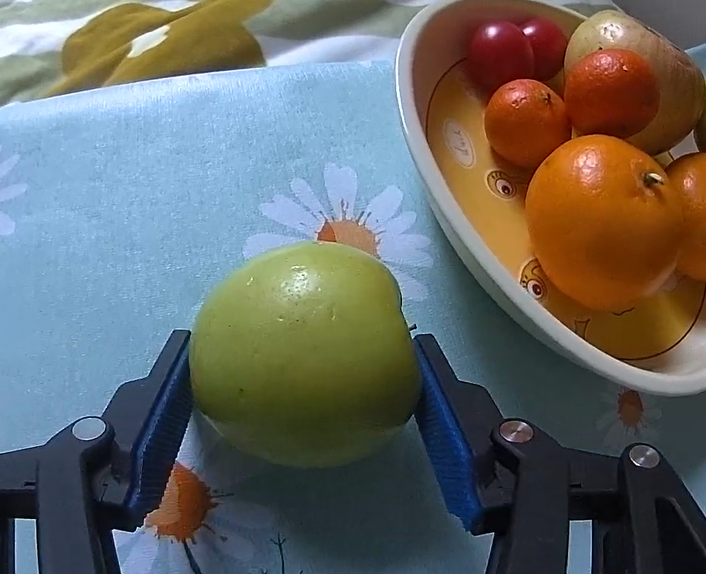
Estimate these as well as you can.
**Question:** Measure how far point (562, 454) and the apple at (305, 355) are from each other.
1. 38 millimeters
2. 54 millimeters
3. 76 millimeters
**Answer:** 2

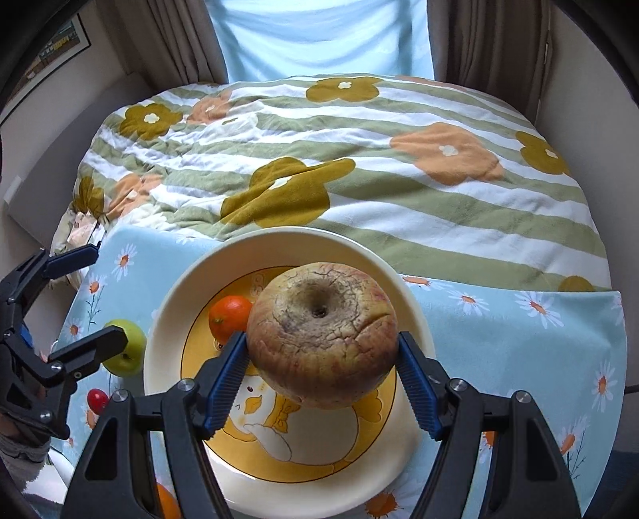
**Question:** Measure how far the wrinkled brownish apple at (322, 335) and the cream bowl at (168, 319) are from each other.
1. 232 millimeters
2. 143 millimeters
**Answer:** 2

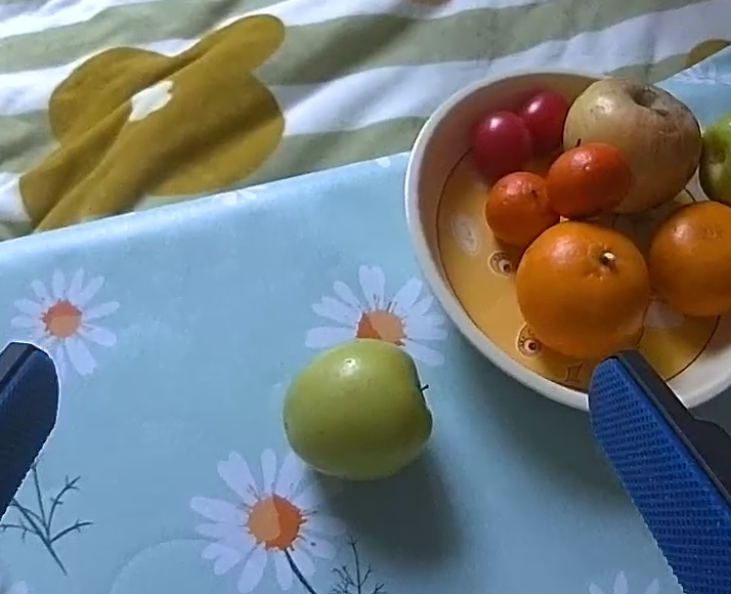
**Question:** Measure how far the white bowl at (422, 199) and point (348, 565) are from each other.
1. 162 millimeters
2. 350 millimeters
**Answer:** 1

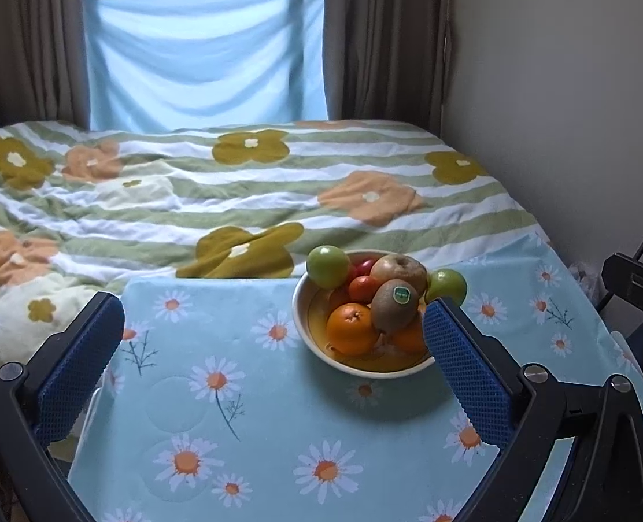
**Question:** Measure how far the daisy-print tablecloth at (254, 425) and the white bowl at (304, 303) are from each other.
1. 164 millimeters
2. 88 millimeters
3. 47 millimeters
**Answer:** 1

